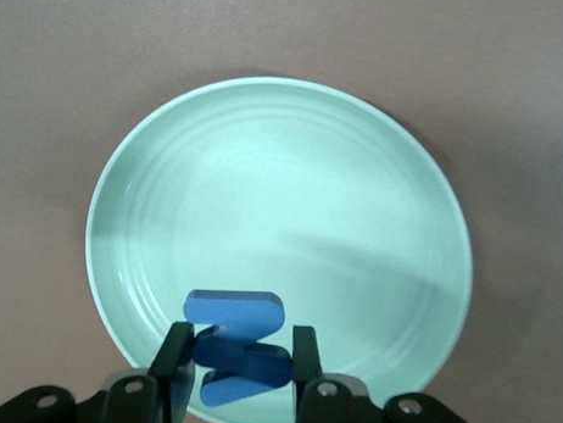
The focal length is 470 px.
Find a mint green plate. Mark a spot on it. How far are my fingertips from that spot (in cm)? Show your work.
Where the fingertips would meet: at (242, 365), depth ≈ 16.4 cm
Mint green plate: at (280, 187), depth ≈ 25.1 cm
Forward = object depth - fingertip depth = 25.1 - 16.4 = 8.7 cm
Right of the fingertips ≈ 1.5 cm
Down from the fingertips ≈ -6.2 cm
Total distance = √(forward² + right² + down²) = √(8.7² + 1.5² + (-6.2)²) = 10.8 cm
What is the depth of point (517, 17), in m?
0.22
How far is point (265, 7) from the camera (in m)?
0.23
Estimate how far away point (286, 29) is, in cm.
23.6
